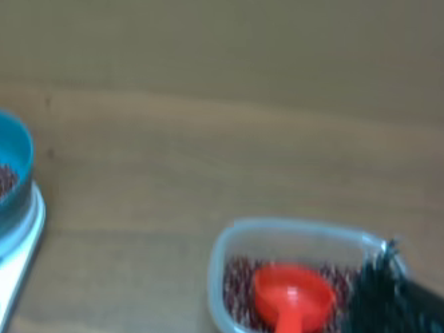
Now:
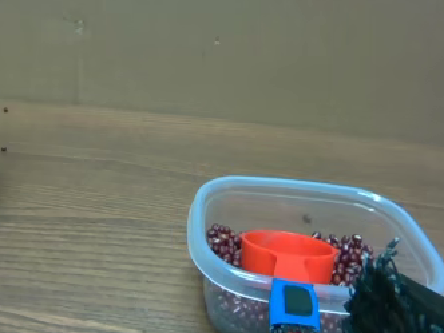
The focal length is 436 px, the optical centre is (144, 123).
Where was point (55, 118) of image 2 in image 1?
[93, 108]
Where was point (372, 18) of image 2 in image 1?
[411, 11]
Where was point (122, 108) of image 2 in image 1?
[155, 92]
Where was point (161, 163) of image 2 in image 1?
[191, 164]
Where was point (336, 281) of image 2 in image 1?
[332, 318]
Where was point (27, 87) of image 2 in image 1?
[65, 74]
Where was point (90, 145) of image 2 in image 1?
[126, 142]
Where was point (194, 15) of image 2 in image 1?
[224, 9]
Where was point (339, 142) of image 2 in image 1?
[365, 129]
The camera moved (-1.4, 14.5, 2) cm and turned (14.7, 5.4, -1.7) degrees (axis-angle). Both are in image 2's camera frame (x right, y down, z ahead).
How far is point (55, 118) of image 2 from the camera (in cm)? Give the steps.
Same point in image 1: (93, 108)
Lens distortion: small
Without the rotation = (93, 108) rotated by (-14.7, -5.4, 1.7) degrees = (48, 220)
Shift in y = 220 - 118 = 102 px
Pixels from centre = 220 - 123 = 97 px
Depth = (focal length * move down - pixels from centre * move ahead) / shift = (436 * 14.5 - 97 * 2) / 102 = (6322 - 194) / 102 = 6128 / 102 = 60.1 cm
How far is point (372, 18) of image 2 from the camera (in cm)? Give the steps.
Same point in image 1: (411, 11)
Lens distortion: small
Without the rotation = (411, 11) rotated by (-14.7, -5.4, 1.7) degrees = (352, 135)
Shift in y = 135 - 18 = 117 px
Pixels from centre = 135 - 123 = 12 px
Depth = (focal length * move down - pixels from centre * move ahead) / shift = (436 * 14.5 - 12 * 2) / 117 = (6322 - 24) / 117 = 6298 / 117 = 53.8 cm
